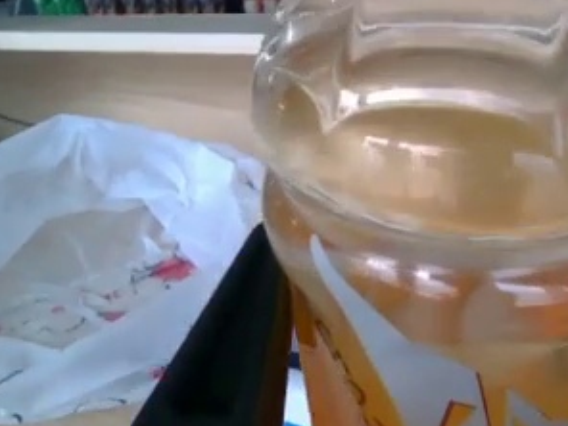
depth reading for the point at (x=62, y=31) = 68.4 cm
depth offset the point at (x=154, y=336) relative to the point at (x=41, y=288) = -14.7 cm
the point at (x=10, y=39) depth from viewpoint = 71.9 cm
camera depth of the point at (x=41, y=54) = 83.8 cm
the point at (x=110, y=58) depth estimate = 79.7 cm
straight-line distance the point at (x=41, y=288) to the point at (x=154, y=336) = 19.0 cm
